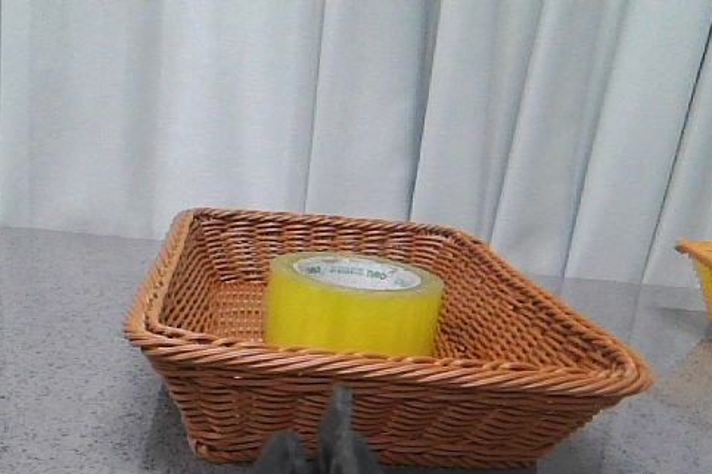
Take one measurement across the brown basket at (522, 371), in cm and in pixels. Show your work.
Real size ≈ 23.5 cm
Edges: (127, 333), (620, 344)
Size in the image = √((620 - 127)² + (344 - 333)²) = 493 px
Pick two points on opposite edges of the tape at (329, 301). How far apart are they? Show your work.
Real size ≈ 10.6 cm
Edges: (265, 294), (438, 311)
Size in the image = √((438 - 265)² + (311 - 294)²) = 174 px
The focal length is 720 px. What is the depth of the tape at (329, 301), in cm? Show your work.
Depth = focal length × real size / size in the image = 720 × 10.6 / 174 = 43.9 cm
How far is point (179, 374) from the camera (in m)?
0.297
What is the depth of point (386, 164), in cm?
76.2
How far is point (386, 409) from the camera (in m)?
0.316
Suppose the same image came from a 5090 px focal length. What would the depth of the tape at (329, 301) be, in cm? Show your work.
Depth = focal length × real size / size in the image = 5090 × 10.6 / 174 = 310.1 cm
